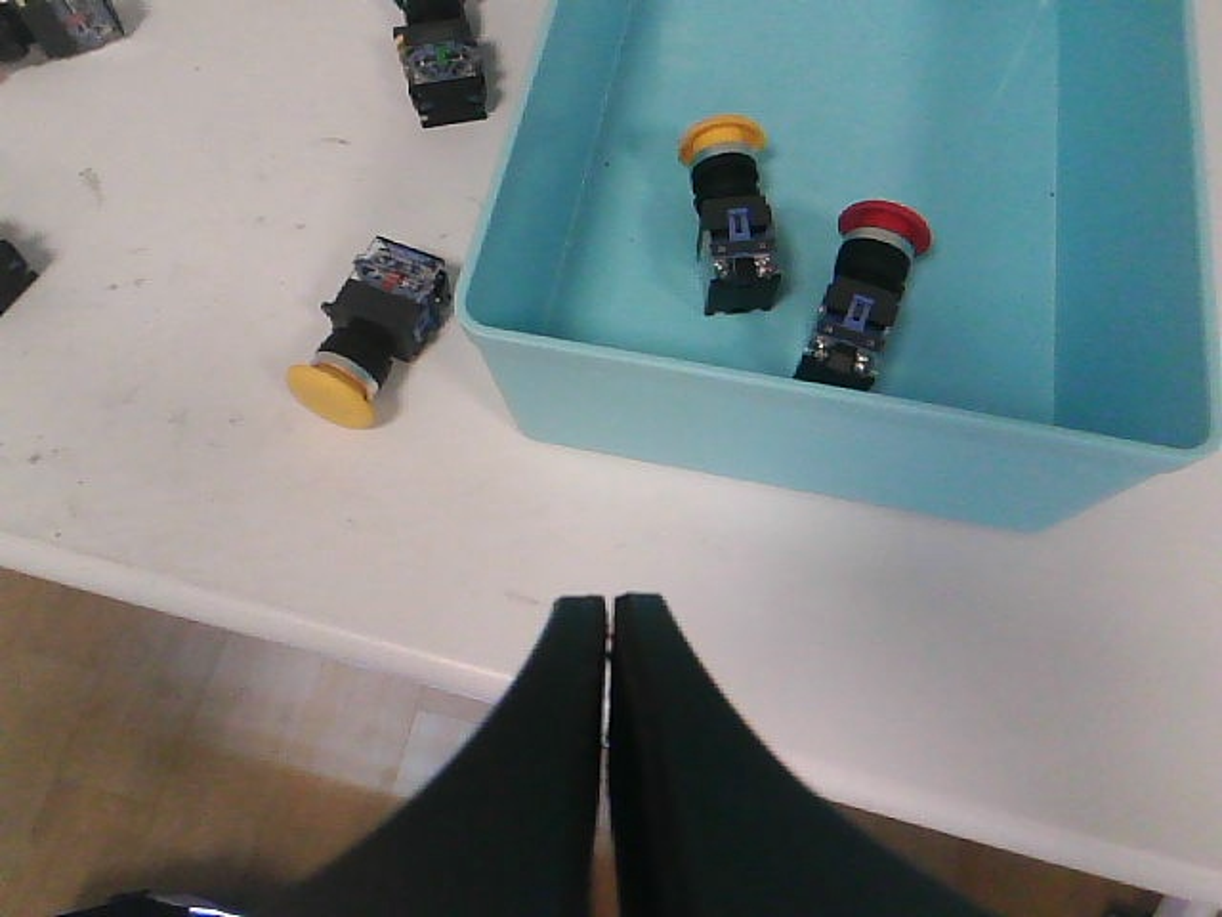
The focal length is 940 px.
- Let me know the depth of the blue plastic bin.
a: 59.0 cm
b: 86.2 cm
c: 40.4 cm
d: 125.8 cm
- c
